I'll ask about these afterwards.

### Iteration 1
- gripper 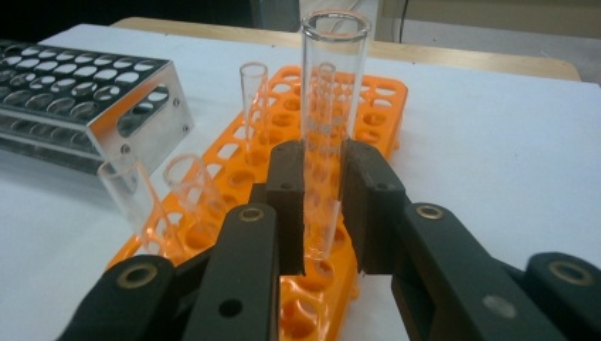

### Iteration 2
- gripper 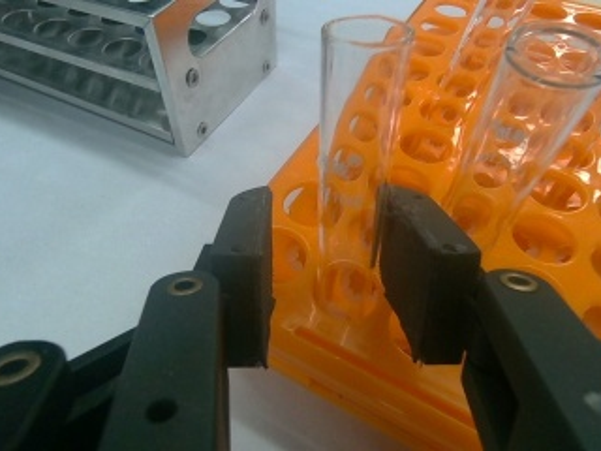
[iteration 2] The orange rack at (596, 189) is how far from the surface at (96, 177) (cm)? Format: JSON {"answer_cm": 21.3}
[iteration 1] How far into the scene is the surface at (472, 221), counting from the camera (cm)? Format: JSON {"answer_cm": 22.6}
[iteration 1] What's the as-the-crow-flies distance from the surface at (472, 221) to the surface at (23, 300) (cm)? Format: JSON {"answer_cm": 31.5}
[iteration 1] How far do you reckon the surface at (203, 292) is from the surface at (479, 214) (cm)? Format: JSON {"answer_cm": 23.5}
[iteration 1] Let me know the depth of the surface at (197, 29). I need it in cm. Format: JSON {"answer_cm": 57.6}
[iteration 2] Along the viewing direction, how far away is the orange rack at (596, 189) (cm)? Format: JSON {"answer_cm": 13.5}
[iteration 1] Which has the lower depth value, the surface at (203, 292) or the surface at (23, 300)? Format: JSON {"answer": "surface at (203, 292)"}
